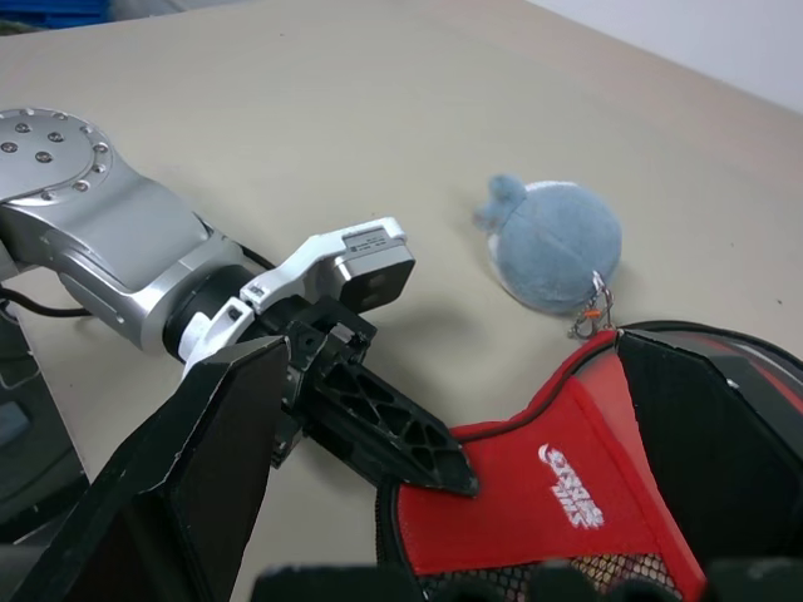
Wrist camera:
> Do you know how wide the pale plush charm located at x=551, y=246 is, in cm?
7.4
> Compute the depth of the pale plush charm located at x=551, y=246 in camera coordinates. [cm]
27.6
